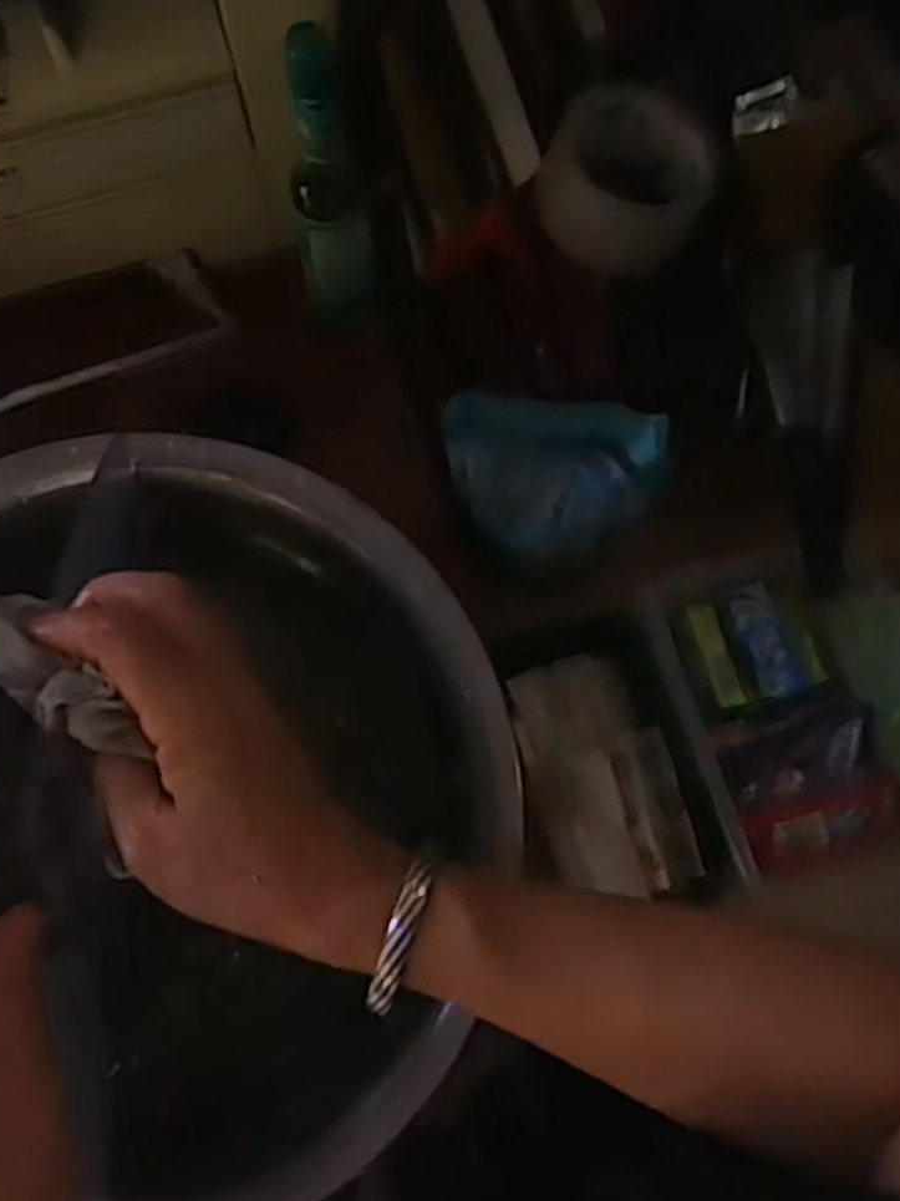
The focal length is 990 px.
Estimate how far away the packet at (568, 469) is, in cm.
50.9
